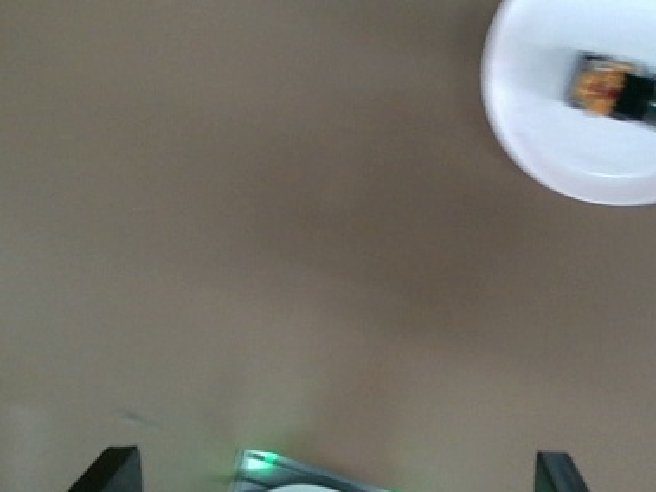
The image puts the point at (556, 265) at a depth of 50.5cm.
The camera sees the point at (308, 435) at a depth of 65.4cm.
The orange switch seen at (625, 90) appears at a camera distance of 40.1cm.
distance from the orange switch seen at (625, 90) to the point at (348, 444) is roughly 41.3cm
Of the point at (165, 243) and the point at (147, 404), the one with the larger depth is the point at (147, 404).
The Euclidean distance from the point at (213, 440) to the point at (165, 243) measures 22.6cm.
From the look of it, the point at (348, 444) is 64.8cm from the camera.
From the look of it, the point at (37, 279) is 63.0cm from the camera.
